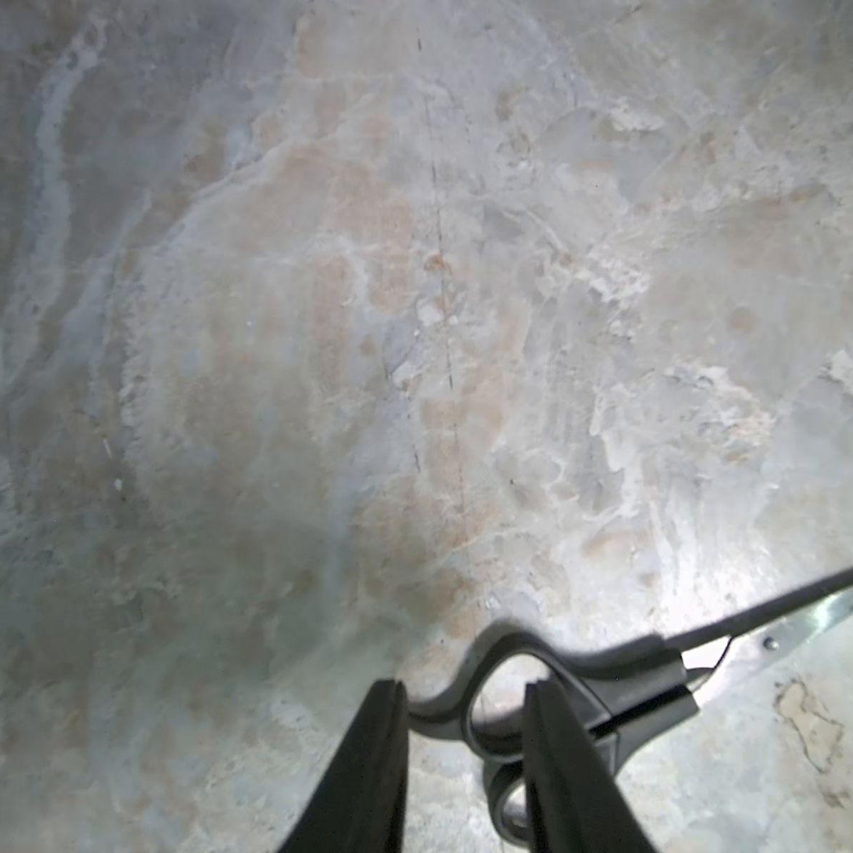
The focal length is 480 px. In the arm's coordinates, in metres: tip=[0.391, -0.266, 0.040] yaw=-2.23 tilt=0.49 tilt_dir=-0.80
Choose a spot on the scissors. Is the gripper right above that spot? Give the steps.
Scissors: pixel (632, 677)
Going straight down, the gripper lands at: (456, 638)
Error right in the picture ≈ 0.048 m
Error up in the picture ≈ -0.011 m
Picture right, in the arm's axes = (cos(yaw), sin(yaw)) = (cos(-2.23), sin(-2.23)) = (-0.612, -0.790)
Picture up, in the arm's axes = (-sin(yaw), cos(yaw)) = (0.790, -0.612)
Move = error right * picture right + error up * picture up = 0.048 * (-0.612, -0.790) + (-0.011) * (0.790, -0.612) = (-0.038, -0.031) m
New position = tip + move = (0.391, -0.266) + (-0.038, -0.031) = (0.353, -0.297) m
Distance to move = sqrt((-0.038)^2 + (-0.031)^2) = 0.049 m
Lined up (within 0.02 m)? 0.049 >= 0.02, so no
